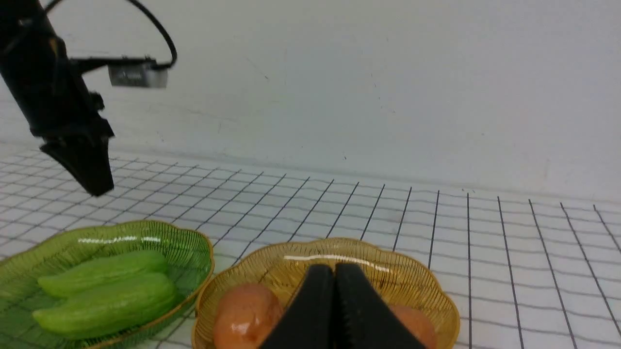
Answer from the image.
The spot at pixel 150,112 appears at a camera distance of 0.918 m.
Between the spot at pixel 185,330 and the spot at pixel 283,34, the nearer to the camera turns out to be the spot at pixel 185,330.
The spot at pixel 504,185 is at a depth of 0.765 m.
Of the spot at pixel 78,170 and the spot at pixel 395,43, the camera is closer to the spot at pixel 78,170.
